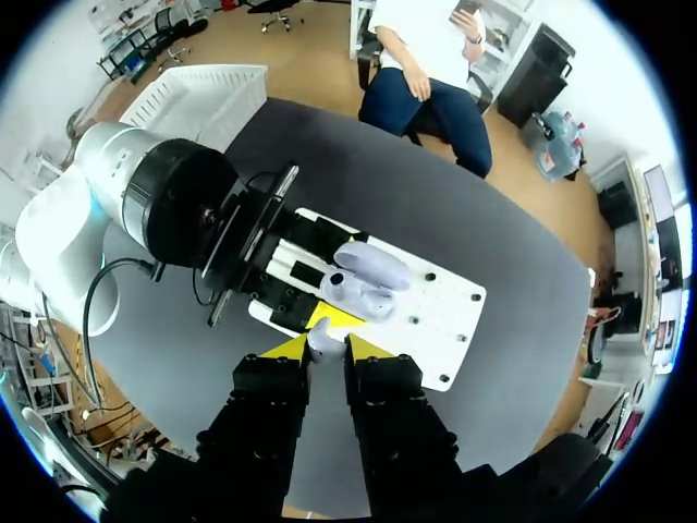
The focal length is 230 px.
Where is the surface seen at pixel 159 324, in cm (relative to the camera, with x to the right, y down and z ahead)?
(-27.8, 11.0, 27.3)

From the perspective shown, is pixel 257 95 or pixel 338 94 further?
pixel 338 94

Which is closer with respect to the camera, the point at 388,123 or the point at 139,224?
the point at 139,224

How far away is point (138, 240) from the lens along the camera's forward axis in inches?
3.33

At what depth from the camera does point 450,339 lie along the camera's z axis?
27.1 centimetres

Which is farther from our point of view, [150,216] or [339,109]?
[339,109]

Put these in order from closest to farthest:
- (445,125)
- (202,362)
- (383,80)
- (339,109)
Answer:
(202,362), (383,80), (445,125), (339,109)

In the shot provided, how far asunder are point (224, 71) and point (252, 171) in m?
0.253

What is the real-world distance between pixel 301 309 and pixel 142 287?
337 millimetres

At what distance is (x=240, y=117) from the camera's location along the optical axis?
32.1 centimetres

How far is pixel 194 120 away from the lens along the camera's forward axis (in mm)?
358

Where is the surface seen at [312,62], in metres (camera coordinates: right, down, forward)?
(-0.195, -1.562, 1.392)

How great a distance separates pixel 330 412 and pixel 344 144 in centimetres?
39.7

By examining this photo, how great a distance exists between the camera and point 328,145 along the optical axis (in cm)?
33.8

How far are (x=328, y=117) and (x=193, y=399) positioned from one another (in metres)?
0.516

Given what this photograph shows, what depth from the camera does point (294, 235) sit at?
154 mm

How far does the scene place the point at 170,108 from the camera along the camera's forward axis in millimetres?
373

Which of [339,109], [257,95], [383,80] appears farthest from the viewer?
[339,109]

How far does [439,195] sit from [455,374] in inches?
10.46

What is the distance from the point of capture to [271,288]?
14.7 centimetres

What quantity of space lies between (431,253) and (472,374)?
0.643ft

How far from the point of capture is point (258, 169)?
329 mm

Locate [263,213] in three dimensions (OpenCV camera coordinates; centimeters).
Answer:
(-4.8, -2.7, 14.7)
